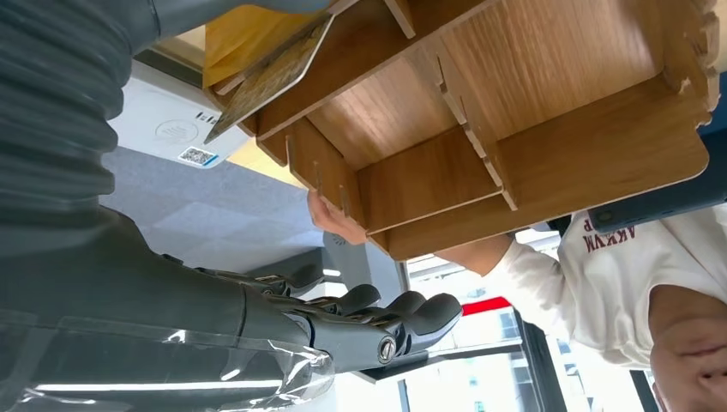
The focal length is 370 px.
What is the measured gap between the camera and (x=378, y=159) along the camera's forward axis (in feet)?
0.917

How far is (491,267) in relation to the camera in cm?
69.1

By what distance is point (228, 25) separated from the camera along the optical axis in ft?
0.633

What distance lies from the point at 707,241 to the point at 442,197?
0.629 meters

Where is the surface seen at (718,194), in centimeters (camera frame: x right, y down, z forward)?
(31.6, -1.5, 32.4)

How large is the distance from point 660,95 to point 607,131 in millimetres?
32

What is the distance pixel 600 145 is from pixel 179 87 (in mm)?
270

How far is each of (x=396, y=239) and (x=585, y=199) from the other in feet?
0.419

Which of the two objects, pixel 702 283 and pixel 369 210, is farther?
pixel 702 283

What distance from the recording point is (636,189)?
20.4cm

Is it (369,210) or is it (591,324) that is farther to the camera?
(591,324)

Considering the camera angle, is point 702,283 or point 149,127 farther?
point 702,283

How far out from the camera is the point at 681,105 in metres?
0.202

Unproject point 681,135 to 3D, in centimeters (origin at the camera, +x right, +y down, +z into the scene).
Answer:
(17.3, -4.1, 19.8)

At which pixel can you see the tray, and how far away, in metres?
(549,164), 0.234 metres

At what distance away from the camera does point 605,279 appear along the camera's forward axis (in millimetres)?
665

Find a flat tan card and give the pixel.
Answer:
[273,72]

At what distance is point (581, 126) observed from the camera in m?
0.228

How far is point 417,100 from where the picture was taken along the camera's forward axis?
238 mm
